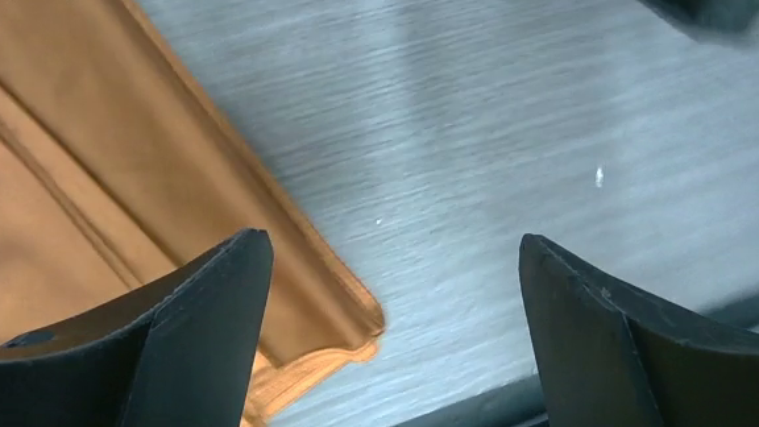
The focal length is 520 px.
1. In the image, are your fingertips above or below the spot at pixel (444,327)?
Above
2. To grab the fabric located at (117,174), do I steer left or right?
Left
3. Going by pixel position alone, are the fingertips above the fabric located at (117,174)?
No
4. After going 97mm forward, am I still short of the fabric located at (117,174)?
No
